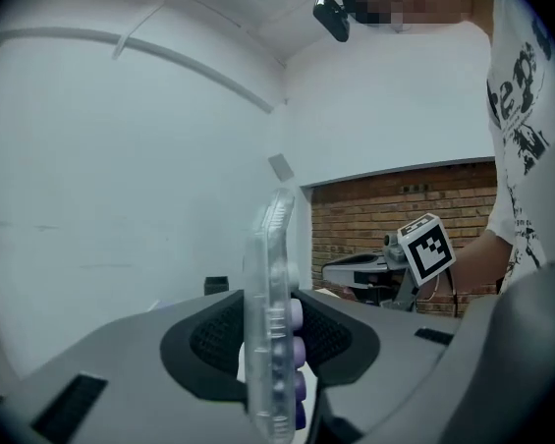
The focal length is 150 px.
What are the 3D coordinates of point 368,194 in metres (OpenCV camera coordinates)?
(0.719, -0.208, 1.067)

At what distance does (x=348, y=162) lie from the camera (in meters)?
1.022

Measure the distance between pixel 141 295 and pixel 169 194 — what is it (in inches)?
20.81

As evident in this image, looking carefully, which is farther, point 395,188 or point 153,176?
point 395,188

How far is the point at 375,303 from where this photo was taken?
0.204 metres

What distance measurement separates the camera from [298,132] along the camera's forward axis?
50.53 inches

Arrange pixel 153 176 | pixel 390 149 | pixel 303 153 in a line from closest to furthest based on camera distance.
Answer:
pixel 153 176 < pixel 390 149 < pixel 303 153

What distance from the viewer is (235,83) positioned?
0.906 metres

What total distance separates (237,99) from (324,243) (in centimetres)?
143.9

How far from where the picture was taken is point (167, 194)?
2.120 feet

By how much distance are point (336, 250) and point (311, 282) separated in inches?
15.23

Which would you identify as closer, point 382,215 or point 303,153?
point 382,215

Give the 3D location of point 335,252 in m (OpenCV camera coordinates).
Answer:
(0.495, 0.264, 1.220)

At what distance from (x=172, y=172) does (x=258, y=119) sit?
0.912 m

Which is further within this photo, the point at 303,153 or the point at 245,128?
the point at 303,153

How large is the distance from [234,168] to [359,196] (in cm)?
98.0

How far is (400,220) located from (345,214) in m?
0.425

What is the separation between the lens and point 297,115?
129.3 centimetres

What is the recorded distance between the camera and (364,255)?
241 mm

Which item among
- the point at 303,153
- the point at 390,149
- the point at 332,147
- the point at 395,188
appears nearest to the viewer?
the point at 390,149

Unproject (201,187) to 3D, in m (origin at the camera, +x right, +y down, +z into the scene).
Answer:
(-0.439, -0.204, 0.789)

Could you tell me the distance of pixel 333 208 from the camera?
125.1cm

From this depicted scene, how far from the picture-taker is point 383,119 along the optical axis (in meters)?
0.837
